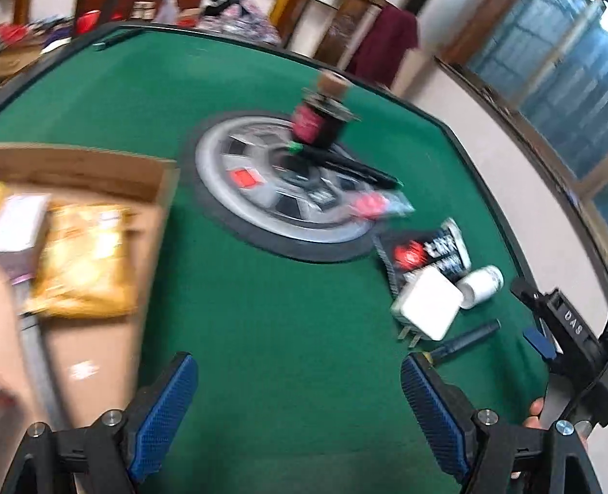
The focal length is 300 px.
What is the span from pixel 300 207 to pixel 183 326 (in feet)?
0.49

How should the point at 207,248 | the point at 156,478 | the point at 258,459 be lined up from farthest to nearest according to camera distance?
the point at 207,248
the point at 258,459
the point at 156,478

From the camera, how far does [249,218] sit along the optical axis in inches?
9.40

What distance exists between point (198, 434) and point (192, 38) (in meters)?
0.64

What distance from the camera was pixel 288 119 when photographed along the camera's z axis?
1.190 feet

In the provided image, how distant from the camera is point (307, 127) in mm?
308

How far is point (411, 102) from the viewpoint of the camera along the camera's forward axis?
1.87m

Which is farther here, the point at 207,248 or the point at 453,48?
the point at 453,48

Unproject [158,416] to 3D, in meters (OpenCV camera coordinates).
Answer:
(-0.042, 0.048, 0.069)

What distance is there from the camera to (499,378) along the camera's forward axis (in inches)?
9.87

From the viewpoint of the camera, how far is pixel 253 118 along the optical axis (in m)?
0.34

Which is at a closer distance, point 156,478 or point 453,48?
point 156,478

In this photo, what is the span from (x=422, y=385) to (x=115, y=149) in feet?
0.96

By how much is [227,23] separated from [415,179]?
162.6 cm

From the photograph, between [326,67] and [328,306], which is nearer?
[328,306]

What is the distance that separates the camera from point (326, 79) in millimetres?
273

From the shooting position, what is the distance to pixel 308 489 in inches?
5.30

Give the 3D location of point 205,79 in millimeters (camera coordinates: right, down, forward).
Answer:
(-137, -242, 362)

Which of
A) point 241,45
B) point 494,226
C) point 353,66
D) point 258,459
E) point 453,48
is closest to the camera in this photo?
point 258,459

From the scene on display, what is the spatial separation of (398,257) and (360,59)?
3.693 feet

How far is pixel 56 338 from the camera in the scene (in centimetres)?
12.3

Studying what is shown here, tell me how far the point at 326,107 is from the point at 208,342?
0.840 ft

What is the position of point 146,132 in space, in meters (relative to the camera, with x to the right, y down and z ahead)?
(-0.157, -0.119, 0.256)
